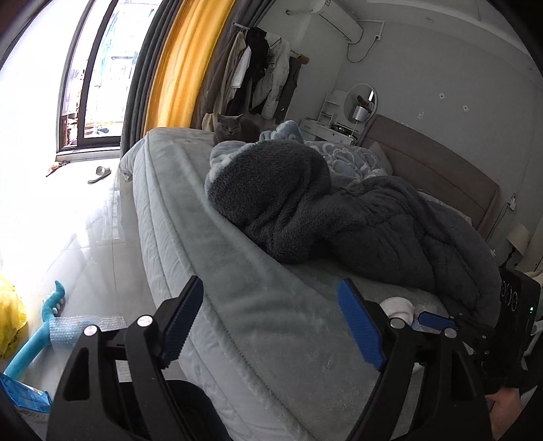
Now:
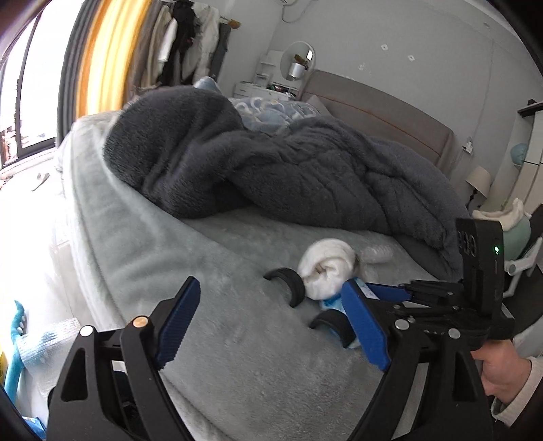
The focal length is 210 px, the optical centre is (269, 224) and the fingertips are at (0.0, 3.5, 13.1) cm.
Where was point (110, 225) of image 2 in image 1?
[216, 258]
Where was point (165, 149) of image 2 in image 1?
[277, 201]
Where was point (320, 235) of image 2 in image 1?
[384, 290]
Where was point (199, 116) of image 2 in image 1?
[308, 176]
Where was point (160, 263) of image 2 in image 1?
[270, 302]
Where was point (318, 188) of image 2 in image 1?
[389, 251]
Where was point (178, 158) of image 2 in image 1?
[287, 212]
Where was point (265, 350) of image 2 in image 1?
[348, 375]
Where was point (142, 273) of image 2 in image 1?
[256, 308]
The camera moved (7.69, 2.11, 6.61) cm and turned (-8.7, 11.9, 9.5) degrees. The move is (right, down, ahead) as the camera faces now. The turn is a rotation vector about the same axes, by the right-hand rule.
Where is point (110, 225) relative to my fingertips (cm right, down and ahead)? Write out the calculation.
Same point in image 1: (216, 258)
Lens distortion: too large to triangulate
Depth ≈ 22.1 cm
Right of the camera ≈ -21.4 cm
Down from the camera ≈ 0.1 cm
Offset = (right, down, depth) − fingertips = (-21.4, 0.1, 22.1) − (0.0, 3.5, 13.1) = (-21.4, -3.4, 9.0) cm
Between the fingers? no
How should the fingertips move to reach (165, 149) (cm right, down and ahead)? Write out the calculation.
Same point in image 1: (277, 201)
Lens distortion: too large to triangulate
Depth ≈ 24.7 cm
Right of the camera ≈ -14.2 cm
Down from the camera ≈ -10.3 cm
Offset = (right, down, depth) − fingertips = (-14.2, -10.3, 24.7) − (0.0, 3.5, 13.1) = (-14.2, -13.8, 11.6) cm
Between the fingers? no
